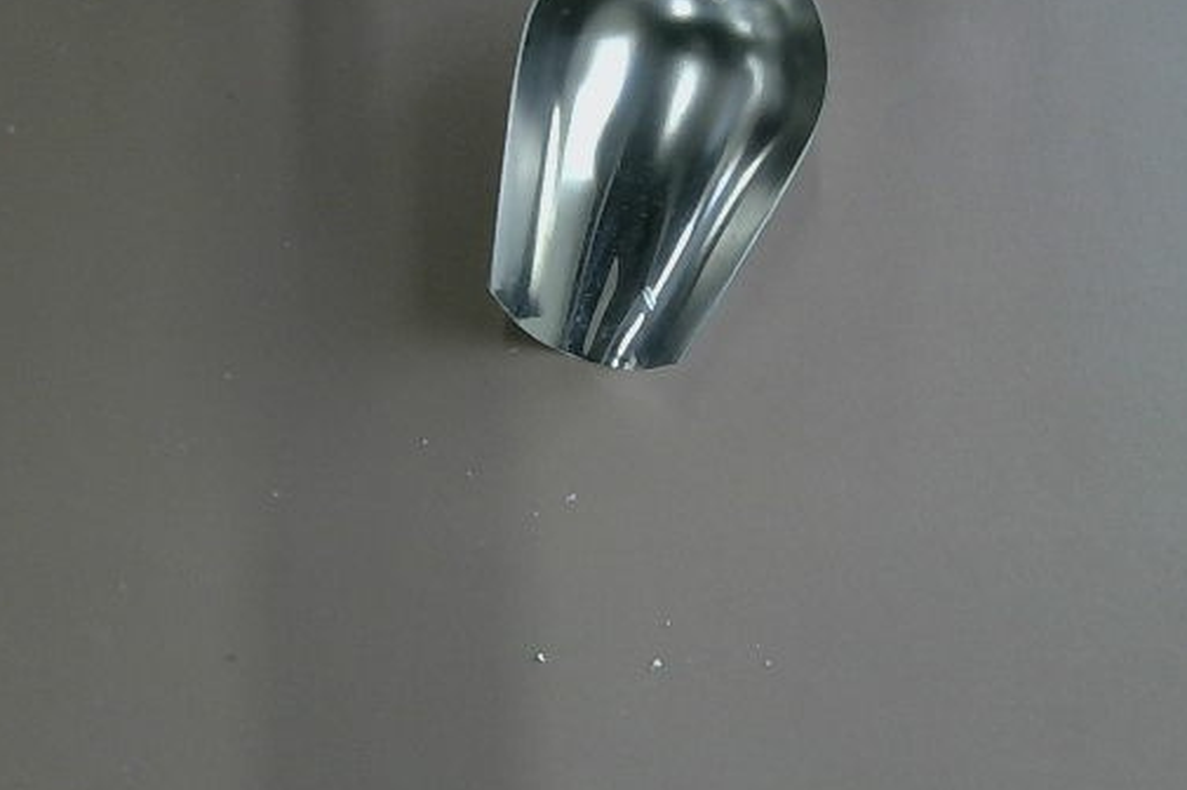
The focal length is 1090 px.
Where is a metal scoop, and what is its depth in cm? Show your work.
Position in the image: (671, 59)
Opposite edges: (526, 24), (826, 72)
Size in the image = √((826 − 526)² + (72 − 24)²) = 304 px
True size ≈ 9.3 cm
Depth = focal length × true size / size in the image = 1090 × 9.3 / 304 = 33.3 cm
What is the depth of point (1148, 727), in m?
0.368
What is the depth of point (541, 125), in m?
0.341
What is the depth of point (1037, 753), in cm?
36.8
